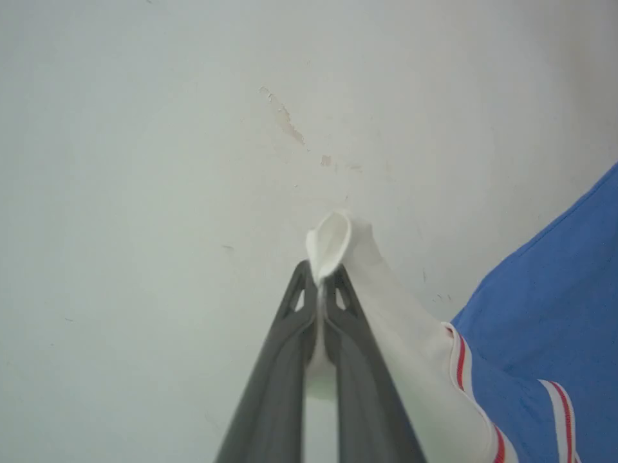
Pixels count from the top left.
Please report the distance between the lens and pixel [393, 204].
49.6cm
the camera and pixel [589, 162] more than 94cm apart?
no
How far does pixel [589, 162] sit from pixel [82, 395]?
92.6cm
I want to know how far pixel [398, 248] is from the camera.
50.1cm
